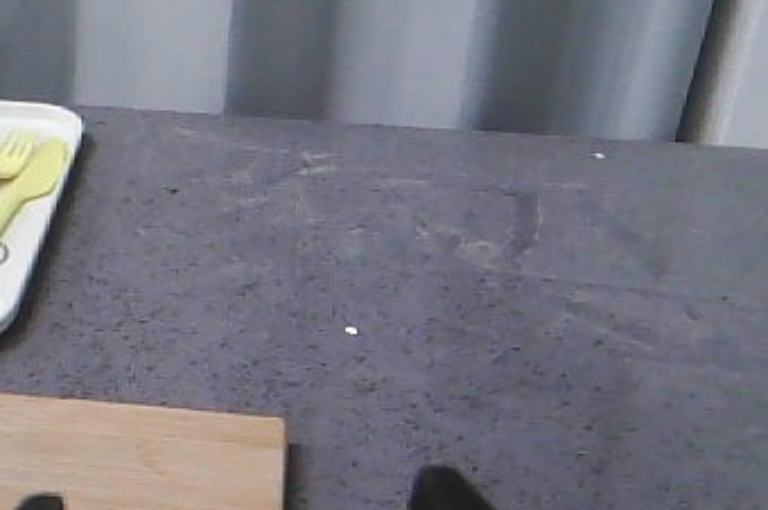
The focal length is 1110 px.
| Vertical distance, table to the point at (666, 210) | 0 mm |
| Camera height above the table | 295 mm |
